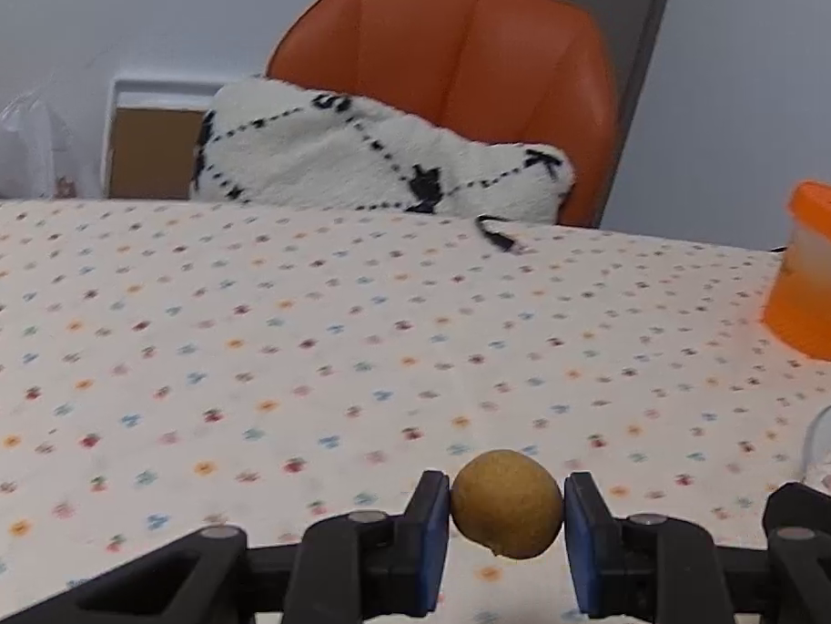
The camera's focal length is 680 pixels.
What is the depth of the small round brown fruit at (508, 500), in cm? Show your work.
True size ≈ 2.2 cm
Edges: (484, 547), (532, 458)
Size in pixels = √((532 − 484)² + (547 − 458)²) = 101 px
Distance from the camera = focal length × true size ÷ size in pixels = 680 × 2.2 ÷ 101 = 14.8 cm
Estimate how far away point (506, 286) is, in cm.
42.6
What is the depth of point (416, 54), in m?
0.858
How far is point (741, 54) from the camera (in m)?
1.357
